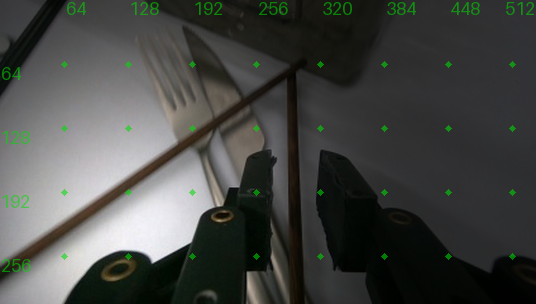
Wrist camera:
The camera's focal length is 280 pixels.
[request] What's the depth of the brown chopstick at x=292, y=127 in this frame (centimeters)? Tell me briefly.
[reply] 14.3 cm from the camera.
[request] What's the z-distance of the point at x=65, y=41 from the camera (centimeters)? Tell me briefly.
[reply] 17.7 cm.
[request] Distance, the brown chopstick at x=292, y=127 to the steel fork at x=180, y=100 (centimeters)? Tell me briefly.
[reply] About 6.5 cm.
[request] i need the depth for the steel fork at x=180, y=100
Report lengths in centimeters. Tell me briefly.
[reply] Depth: 15.4 cm.
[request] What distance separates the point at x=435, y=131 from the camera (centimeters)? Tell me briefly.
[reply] The camera is 13.8 cm from the point at x=435, y=131.
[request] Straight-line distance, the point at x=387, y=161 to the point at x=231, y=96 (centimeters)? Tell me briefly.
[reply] Straight line: 8.7 cm.
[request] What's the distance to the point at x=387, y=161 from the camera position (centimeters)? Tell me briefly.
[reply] Approximately 13.4 cm.
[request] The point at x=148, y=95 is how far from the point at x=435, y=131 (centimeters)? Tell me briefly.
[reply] 15.6 cm or so.
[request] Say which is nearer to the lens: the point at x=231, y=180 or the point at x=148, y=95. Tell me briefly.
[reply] It's the point at x=231, y=180.
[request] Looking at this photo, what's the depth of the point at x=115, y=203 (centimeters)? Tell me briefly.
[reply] Looks like 13.8 cm.
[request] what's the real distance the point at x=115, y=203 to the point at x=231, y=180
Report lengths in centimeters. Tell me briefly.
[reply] 6.1 cm
